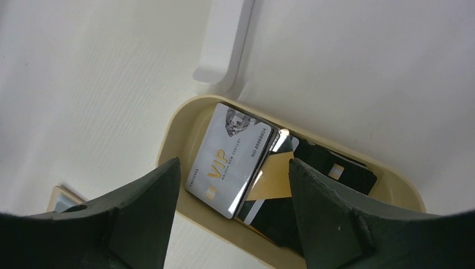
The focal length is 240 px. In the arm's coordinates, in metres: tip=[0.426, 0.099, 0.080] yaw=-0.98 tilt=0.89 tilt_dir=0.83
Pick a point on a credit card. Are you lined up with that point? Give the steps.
Credit card: pixel (240, 134)
Where the gripper would land, going straight down: (251, 154)
Gap right in the image: about -0.010 m
Gap up in the image: about 0.015 m
Image right, in the arm's axes = (cos(yaw), sin(yaw)) = (cos(-0.98), sin(-0.98)) = (0.557, -0.830)
Image up, in the arm's axes = (-sin(yaw), cos(yaw)) = (0.830, 0.557)
Move = gap right * image right + gap up * image up = -0.010 * (0.557, -0.830) + 0.015 * (0.830, 0.557) = (0.007, 0.017) m
New position = tip + move = (0.426, 0.099) + (0.007, 0.017) = (0.433, 0.116) m
Length of the move = sqrt(0.007^2 + 0.017^2) = 0.018 m
Lined up (within 0.02 m)? 0.018 < 0.02, so yes
